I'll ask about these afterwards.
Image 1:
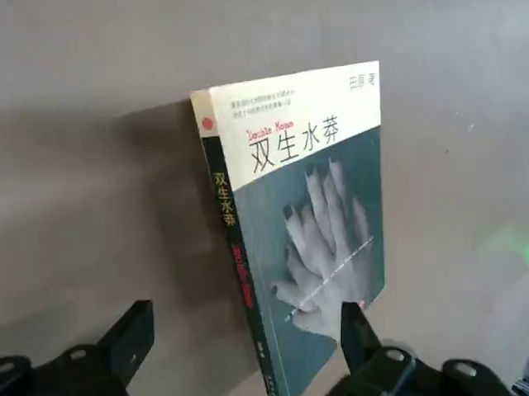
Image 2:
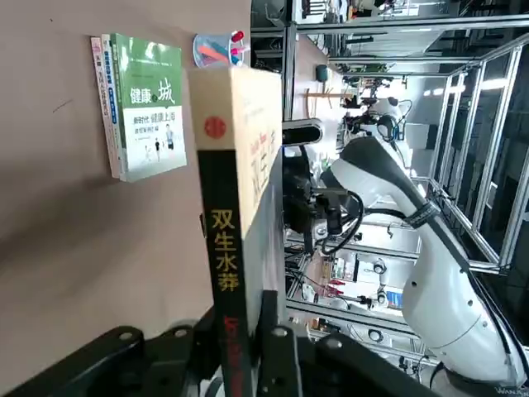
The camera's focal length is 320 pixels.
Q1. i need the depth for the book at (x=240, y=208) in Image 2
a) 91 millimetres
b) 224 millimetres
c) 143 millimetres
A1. a

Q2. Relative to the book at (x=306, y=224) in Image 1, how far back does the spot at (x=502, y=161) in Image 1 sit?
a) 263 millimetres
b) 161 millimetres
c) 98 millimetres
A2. a

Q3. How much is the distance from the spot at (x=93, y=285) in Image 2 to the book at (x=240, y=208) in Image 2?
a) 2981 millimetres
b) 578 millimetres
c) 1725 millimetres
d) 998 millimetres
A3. b

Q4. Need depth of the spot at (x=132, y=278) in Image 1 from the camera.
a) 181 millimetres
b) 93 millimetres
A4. a

